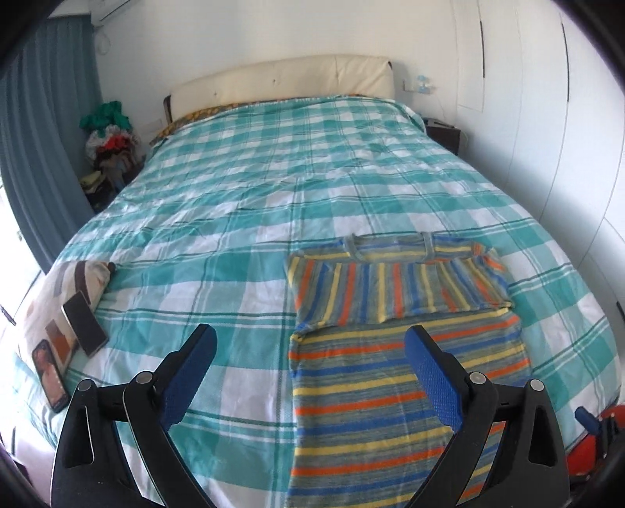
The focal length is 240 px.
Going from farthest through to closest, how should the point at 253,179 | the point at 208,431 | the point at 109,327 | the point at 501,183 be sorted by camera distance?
the point at 501,183 > the point at 253,179 > the point at 109,327 > the point at 208,431

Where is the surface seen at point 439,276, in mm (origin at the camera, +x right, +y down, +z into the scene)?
(229, 30, 380)

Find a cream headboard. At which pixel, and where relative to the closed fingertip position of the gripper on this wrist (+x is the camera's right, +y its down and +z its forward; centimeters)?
[281, 78], offset (-18.3, -122.1, 112.4)

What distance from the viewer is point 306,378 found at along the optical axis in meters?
0.281

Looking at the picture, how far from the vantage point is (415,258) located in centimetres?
41.7

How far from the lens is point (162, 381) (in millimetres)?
63

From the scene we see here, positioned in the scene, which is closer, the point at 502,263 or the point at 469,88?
the point at 502,263

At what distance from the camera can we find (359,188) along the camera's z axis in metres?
0.646

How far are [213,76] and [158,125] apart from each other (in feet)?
2.287

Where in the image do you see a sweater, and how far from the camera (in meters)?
(402, 375), 0.265 meters

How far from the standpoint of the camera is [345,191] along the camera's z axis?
63.6 cm

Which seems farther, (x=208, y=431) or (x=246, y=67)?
(x=246, y=67)

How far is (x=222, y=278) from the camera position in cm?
43.7

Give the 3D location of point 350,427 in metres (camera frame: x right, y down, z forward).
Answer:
(0.047, 0.195, 0.226)

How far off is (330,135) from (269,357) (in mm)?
1111

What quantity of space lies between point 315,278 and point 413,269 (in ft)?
0.576

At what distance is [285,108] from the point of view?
50.15 inches

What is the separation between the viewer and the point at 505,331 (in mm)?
274

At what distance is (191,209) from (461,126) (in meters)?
2.052

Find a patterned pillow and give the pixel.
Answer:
(90,278)
